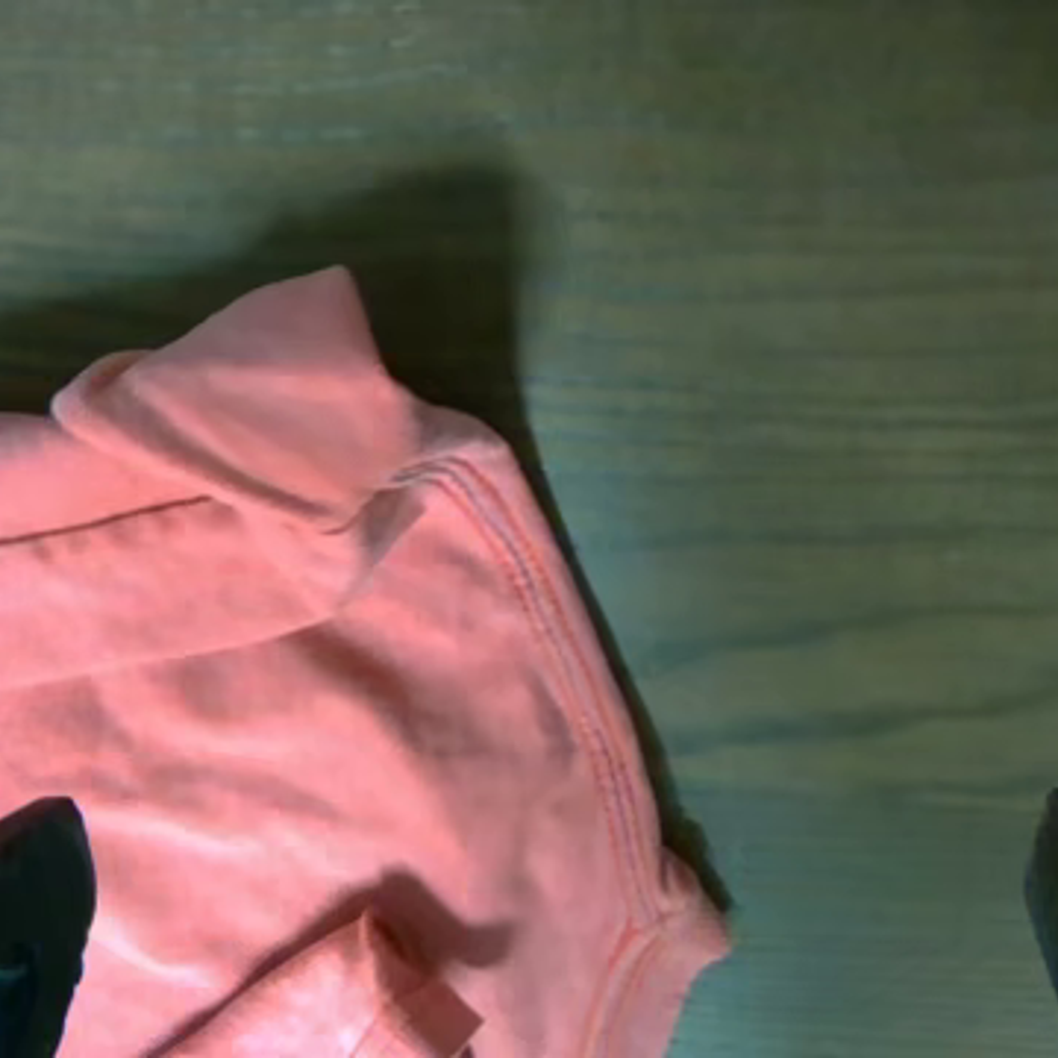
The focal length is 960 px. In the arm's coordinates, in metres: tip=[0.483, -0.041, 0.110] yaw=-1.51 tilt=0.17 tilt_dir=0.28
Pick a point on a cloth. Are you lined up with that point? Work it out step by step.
Cloth: pixel (186, 603)
Where the gripper would land: (576, 544)
Offset right in the picture ~ -0.075 m
Offset up in the picture ~ -0.005 m
Picture right, in the arm's axes = (cos(yaw), sin(yaw)) = (cos(-1.51), sin(-1.51)) = (0.061, -0.998)
Picture up, in the arm's axes = (-sin(yaw), cos(yaw)) = (0.998, 0.061)
Move = offset right * picture right + offset up * picture up = -0.075 * (0.061, -0.998) + (-0.005) * (0.998, 0.061) = (-0.010, 0.075) m
Goal = tip + move = (0.483, -0.041) + (-0.010, 0.075) = (0.473, 0.034) m
Length of the move = sqrt((-0.010)**2 + 0.075**2) = 0.076 m
Lined up (within 0.02 m)? 0.076 >= 0.02, so no
